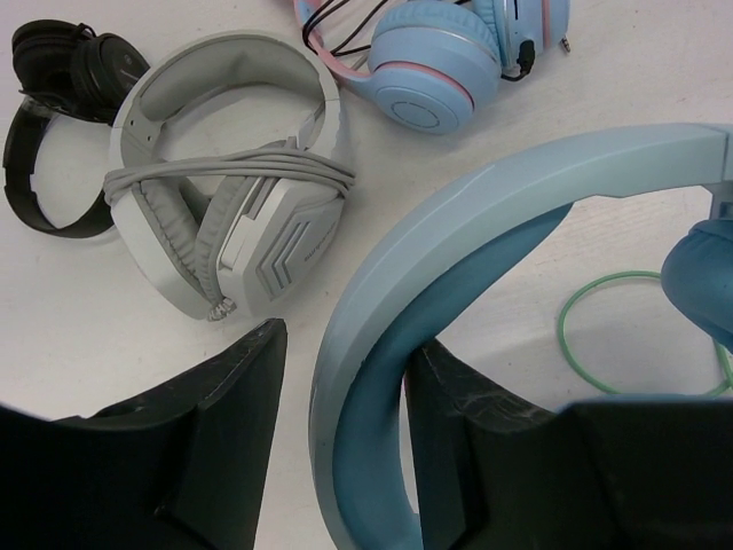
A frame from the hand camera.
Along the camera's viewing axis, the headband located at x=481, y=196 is 10.3 centimeters out.
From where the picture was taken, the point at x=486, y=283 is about 11.7 centimeters away.
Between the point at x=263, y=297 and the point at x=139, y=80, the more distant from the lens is the point at x=139, y=80.
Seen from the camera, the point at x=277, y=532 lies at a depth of 34.5 centimeters.
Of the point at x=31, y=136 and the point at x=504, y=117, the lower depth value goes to the point at x=504, y=117.
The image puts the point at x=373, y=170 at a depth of 34.0 centimeters.
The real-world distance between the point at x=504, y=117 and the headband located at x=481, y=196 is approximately 24.7 centimeters.
